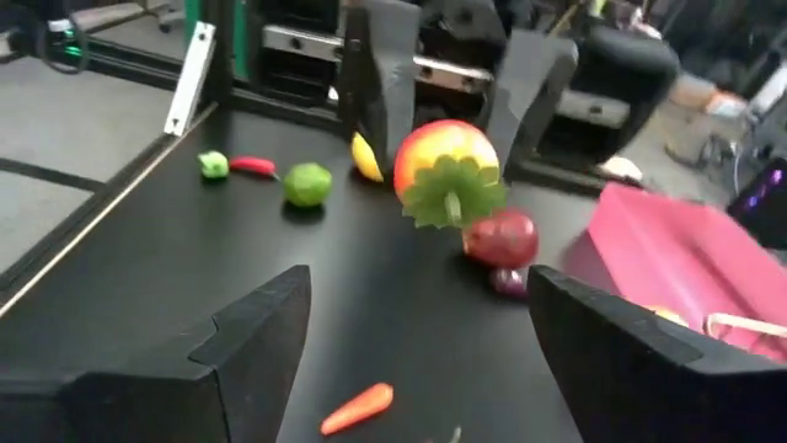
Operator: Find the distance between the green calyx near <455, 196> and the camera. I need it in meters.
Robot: 0.11 m
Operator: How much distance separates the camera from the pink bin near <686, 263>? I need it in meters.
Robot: 0.55 m
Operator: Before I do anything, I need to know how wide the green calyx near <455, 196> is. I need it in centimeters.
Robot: 2 cm
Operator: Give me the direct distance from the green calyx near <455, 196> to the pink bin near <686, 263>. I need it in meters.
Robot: 0.59 m
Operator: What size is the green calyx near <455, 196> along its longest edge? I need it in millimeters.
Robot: 28 mm
